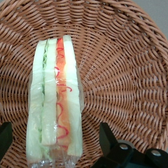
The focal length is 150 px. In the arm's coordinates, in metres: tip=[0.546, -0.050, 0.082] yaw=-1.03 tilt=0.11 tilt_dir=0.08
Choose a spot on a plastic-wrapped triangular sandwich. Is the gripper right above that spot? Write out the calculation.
Plastic-wrapped triangular sandwich: pixel (55, 102)
Where the gripper would land: (56, 125)
Gap right in the picture ~ 0.001 m
Gap up in the picture ~ 0.031 m
Picture right, in the arm's axes = (cos(yaw), sin(yaw)) = (cos(-1.03), sin(-1.03)) = (0.515, -0.857)
Picture up, in the arm's axes = (-sin(yaw), cos(yaw)) = (0.857, 0.515)
Move = gap right * picture right + gap up * picture up = 0.001 * (0.515, -0.857) + 0.031 * (0.857, 0.515) = (0.027, 0.015) m
Goal = tip + move = (0.546, -0.050) + (0.027, 0.015) = (0.573, -0.035) m
Distance to move = sqrt(0.027**2 + 0.015**2) = 0.031 m
Lined up (within 0.02 m)? 0.031 >= 0.02, so no
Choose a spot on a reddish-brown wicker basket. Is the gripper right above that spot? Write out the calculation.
Reddish-brown wicker basket: pixel (128, 59)
Where the gripper would land: (56, 125)
Gap right in the picture ~ 0.112 m
Gap up in the picture ~ 0.073 m
Picture right, in the arm's axes = (cos(yaw), sin(yaw)) = (cos(-1.03), sin(-1.03)) = (0.515, -0.857)
Picture up, in the arm's axes = (-sin(yaw), cos(yaw)) = (0.857, 0.515)
Move = gap right * picture right + gap up * picture up = 0.112 * (0.515, -0.857) + 0.073 * (0.857, 0.515) = (0.120, -0.058) m
Goal = tip + move = (0.546, -0.050) + (0.120, -0.058) = (0.666, -0.108) m
Distance to move = sqrt(0.120**2 + (-0.058)**2) = 0.133 m
Lined up (within 0.02 m)? 0.133 >= 0.02, so no
